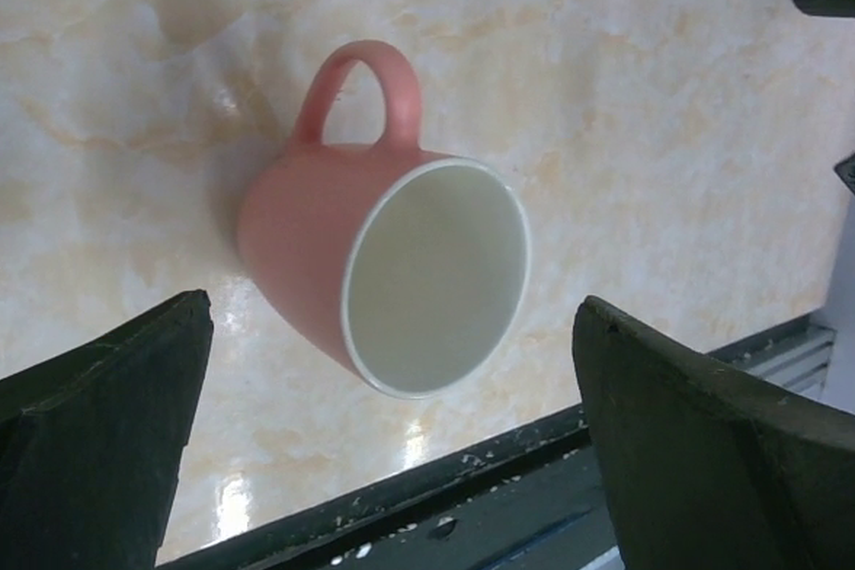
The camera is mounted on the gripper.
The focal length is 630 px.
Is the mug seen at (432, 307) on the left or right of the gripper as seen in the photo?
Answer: right
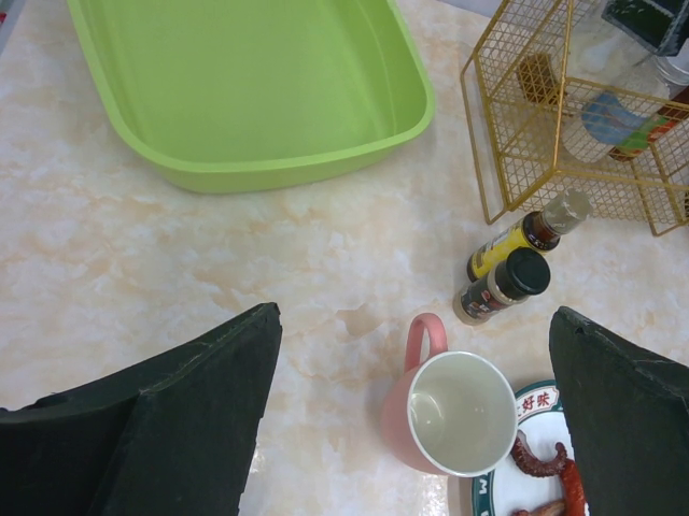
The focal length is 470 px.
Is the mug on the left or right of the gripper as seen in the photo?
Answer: right
